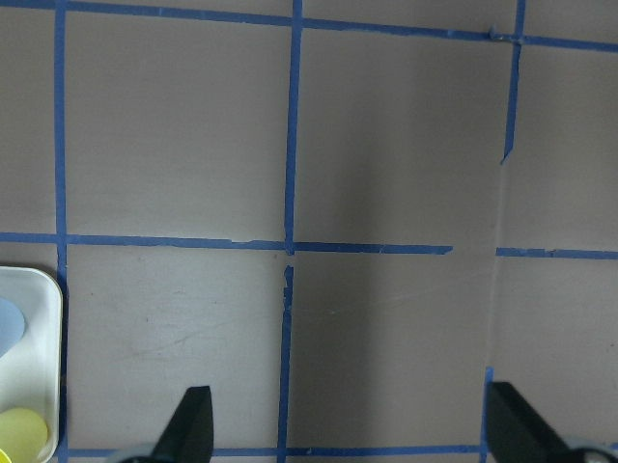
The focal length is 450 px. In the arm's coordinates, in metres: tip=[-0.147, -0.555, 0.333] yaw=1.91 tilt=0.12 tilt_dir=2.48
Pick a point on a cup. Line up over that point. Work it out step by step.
Cup: pixel (22, 426)
Spot straight below the gripper: (295, 271)
Gap right in the picture ≈ -0.282 m
Gap up in the picture ≈ -0.145 m
Picture right, in the arm's axes = (cos(yaw), sin(yaw)) = (cos(1.91), sin(1.91)) = (-0.333, 0.943)
Picture up, in the arm's axes = (-sin(yaw), cos(yaw)) = (-0.943, -0.333)
Move = gap right × picture right + gap up × picture up = -0.282 × (-0.333, 0.943) + (-0.145) × (-0.943, -0.333) = (0.231, -0.218) m
Goal = tip + move = (-0.147, -0.555) + (0.231, -0.218) = (0.084, -0.773) m
Length of the move = √(0.231² + (-0.218)²) = 0.318 m
Lined up before the move (within 0.02 m)? 0.318 ≥ 0.02, so no
